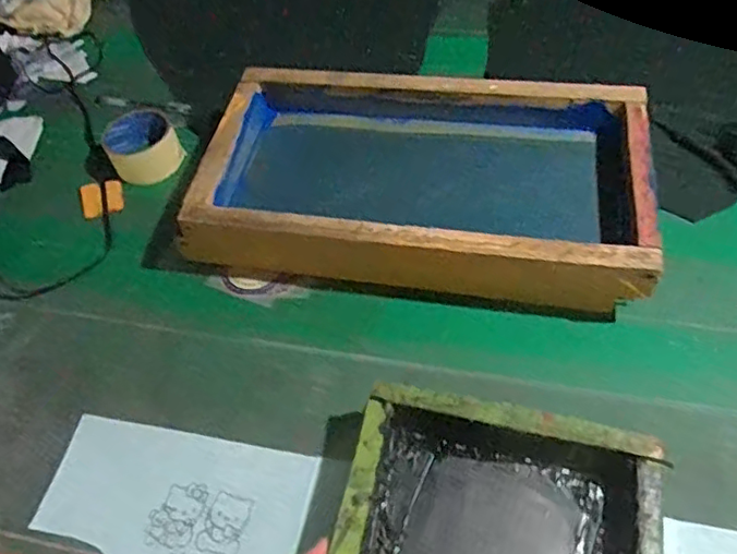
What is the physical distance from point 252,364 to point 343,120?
0.30 meters

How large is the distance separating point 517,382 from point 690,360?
0.610 ft

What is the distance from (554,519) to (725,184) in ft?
1.42

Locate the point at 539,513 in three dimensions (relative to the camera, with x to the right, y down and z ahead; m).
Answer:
(0.134, 0.185, 0.500)

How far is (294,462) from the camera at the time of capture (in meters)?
0.55

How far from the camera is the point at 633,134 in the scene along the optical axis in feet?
2.10

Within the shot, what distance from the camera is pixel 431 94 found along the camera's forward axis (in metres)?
0.74

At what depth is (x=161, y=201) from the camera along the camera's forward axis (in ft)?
2.56

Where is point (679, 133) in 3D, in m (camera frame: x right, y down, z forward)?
(0.360, -0.166, 0.736)

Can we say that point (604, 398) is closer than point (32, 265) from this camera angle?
Yes

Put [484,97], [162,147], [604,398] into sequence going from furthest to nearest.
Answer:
[162,147] > [484,97] > [604,398]

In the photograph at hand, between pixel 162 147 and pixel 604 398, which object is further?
pixel 162 147

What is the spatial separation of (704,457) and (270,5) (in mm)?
963

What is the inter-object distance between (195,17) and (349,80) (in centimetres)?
48.9

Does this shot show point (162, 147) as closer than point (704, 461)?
No

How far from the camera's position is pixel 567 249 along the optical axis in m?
0.57

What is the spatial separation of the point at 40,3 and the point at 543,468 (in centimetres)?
107.1

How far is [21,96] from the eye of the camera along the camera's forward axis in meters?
0.93

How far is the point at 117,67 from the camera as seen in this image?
3.284 feet

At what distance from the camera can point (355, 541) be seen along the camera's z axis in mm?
454

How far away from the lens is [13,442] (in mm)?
598

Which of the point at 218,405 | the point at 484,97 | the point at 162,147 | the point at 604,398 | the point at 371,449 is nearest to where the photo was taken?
the point at 371,449

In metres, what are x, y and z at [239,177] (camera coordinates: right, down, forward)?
(-0.143, -0.110, 0.703)
